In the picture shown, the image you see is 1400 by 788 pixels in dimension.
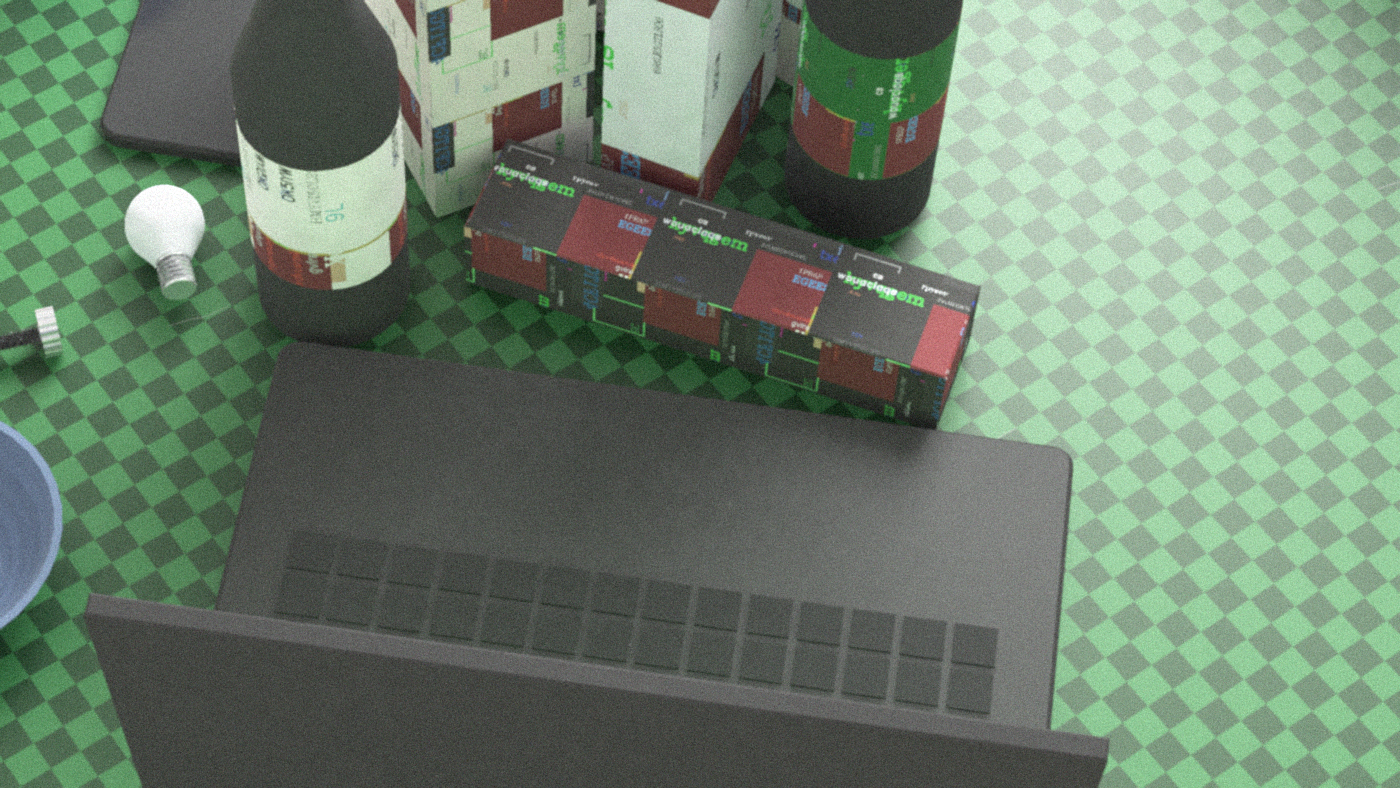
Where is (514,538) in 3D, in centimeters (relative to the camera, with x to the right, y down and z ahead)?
(-6.9, 5.4, 120.0)

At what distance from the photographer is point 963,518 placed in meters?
1.213

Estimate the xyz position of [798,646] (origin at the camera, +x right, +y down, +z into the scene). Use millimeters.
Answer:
(36, 92, 1181)

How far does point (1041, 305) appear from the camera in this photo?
128.2 cm

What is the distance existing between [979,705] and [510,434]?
0.206 m

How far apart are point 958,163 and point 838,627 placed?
0.231 meters

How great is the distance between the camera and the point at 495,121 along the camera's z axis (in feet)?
4.125

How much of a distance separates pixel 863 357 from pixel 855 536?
0.227 ft

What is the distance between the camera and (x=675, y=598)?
1188 mm

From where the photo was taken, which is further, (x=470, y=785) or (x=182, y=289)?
(x=182, y=289)

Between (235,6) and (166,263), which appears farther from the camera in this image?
(235,6)

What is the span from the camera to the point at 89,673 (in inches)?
46.28

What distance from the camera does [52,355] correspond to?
4.072 feet

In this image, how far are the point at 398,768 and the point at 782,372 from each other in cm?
27.7

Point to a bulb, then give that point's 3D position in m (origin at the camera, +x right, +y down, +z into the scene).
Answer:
(167, 236), at (-0.206, -0.061, 1.251)

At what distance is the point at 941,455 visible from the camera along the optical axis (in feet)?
4.028

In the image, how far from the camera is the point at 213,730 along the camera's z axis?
1035mm

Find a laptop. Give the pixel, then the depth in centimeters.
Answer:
(610, 581), 119.1 centimeters

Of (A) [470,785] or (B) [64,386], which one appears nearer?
(A) [470,785]
